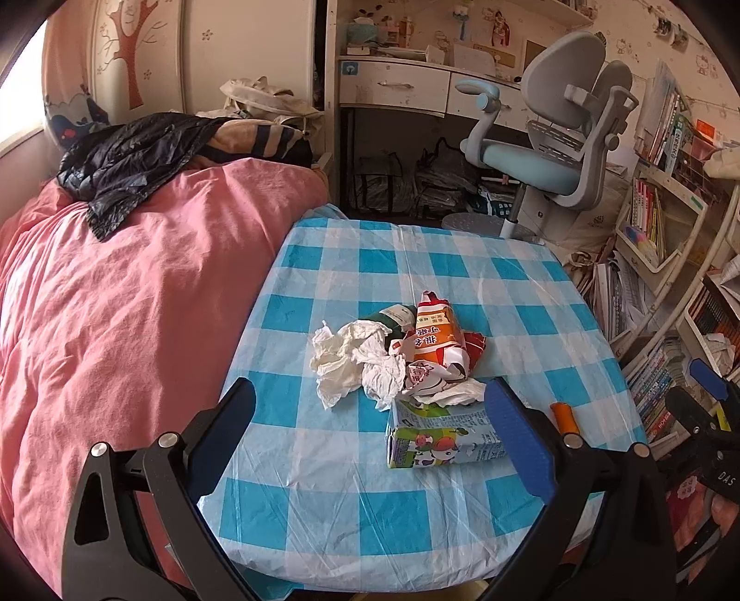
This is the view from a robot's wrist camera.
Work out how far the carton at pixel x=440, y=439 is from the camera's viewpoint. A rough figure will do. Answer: About 18 cm.
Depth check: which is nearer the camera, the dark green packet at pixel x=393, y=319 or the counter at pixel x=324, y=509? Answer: The counter is closest.
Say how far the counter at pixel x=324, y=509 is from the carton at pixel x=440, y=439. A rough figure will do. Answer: Roughly 11 cm.
